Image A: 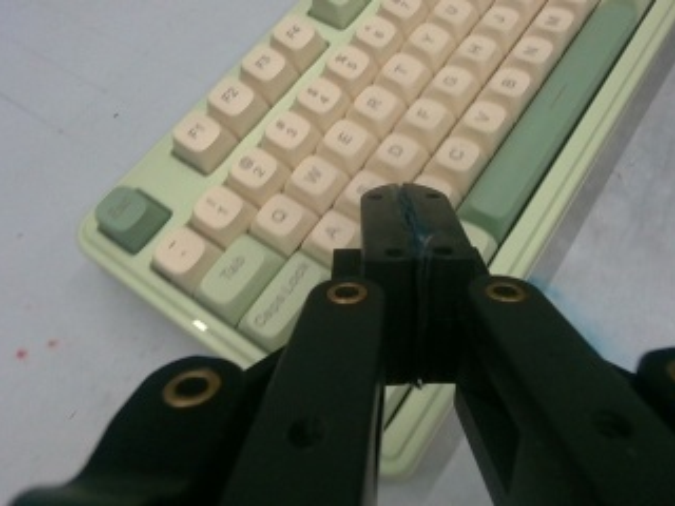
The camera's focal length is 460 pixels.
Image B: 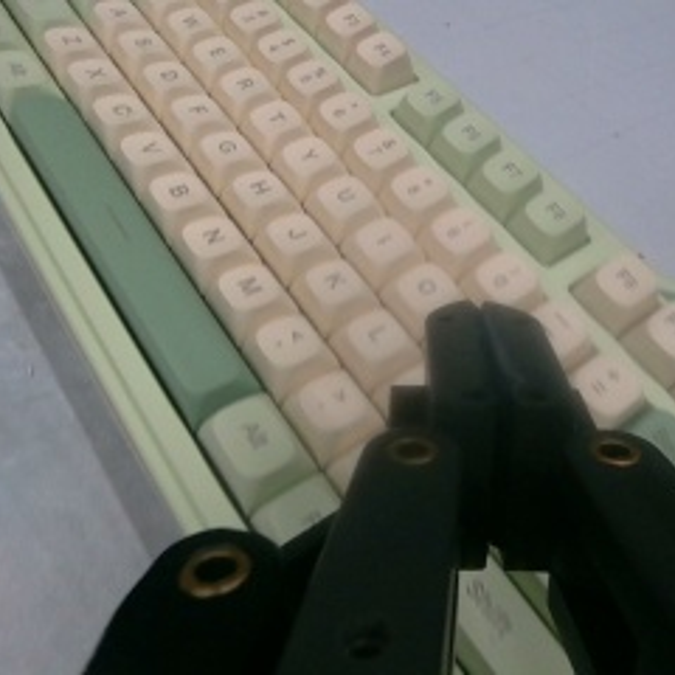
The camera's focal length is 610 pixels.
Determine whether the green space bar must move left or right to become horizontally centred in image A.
left
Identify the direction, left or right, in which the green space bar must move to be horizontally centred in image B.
right
